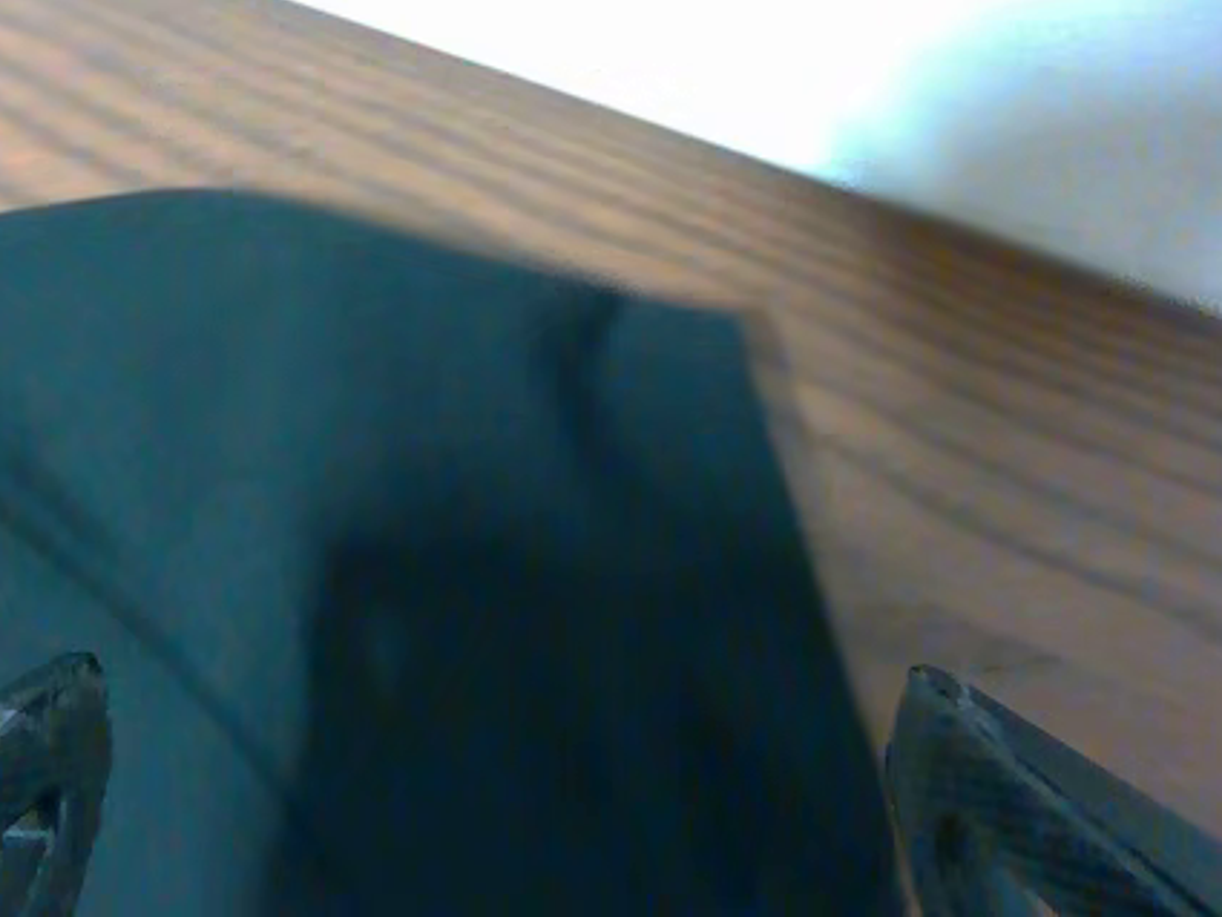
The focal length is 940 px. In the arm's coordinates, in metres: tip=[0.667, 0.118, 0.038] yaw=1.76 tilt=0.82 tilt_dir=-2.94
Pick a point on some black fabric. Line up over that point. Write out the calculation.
Black fabric: at (237, 444)
Where the gripper would land: (505, 749)
Gap right in the picture ~ -0.043 m
Gap up in the picture ~ 0.045 m
Picture right, in the arm's axes = (cos(yaw), sin(yaw)) = (cos(1.76), sin(1.76)) = (-0.188, 0.982)
Picture up, in the arm's axes = (-sin(yaw), cos(yaw)) = (-0.982, -0.188)
Move = gap right * picture right + gap up * picture up = -0.043 * (-0.188, 0.982) + 0.045 * (-0.982, -0.188) = (-0.036, -0.051) m
New position = tip + move = (0.667, 0.118) + (-0.036, -0.051) = (0.631, 0.067) m
Distance to move = sqrt((-0.036)**2 + (-0.051)**2) = 0.062 m
Lined up already (within 0.02 m)? 0.062 >= 0.02, so no
